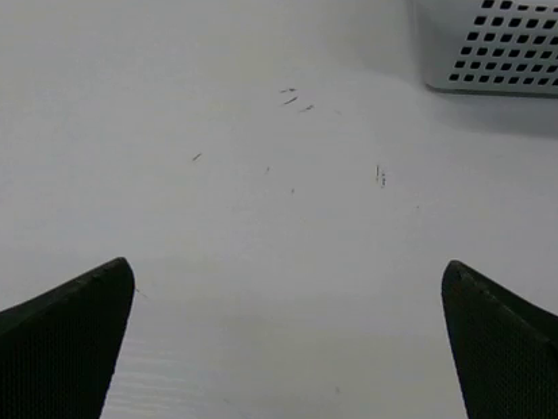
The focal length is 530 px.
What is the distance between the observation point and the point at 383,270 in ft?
0.94

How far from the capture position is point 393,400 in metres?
0.25

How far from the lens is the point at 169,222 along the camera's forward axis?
308mm

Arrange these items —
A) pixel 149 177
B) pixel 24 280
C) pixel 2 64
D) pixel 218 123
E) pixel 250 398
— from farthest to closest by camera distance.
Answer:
pixel 2 64
pixel 218 123
pixel 149 177
pixel 24 280
pixel 250 398

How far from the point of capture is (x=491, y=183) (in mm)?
323

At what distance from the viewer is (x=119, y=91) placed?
374 mm

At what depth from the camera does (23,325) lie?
99mm

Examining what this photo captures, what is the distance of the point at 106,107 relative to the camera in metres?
0.36

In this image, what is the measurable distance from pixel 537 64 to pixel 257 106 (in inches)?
7.42

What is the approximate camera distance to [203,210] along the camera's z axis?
31.3 cm

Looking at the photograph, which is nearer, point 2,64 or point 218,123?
point 218,123

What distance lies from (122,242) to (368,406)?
0.16m

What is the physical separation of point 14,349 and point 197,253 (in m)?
0.20

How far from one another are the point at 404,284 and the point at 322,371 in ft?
0.21

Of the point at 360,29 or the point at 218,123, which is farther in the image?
the point at 360,29

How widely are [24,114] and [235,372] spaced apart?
0.23 metres

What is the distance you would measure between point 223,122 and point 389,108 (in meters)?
0.11

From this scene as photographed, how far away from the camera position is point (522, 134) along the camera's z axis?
1.139ft

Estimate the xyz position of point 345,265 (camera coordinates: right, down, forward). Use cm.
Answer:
(3.6, 3.1, 28.9)

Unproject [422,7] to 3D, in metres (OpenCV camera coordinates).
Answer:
(0.086, -0.121, 0.311)

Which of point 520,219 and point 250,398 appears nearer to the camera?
point 250,398

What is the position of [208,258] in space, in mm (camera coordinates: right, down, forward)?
(-38, 27, 293)

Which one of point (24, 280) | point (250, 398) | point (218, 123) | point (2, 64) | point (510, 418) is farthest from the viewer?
point (2, 64)
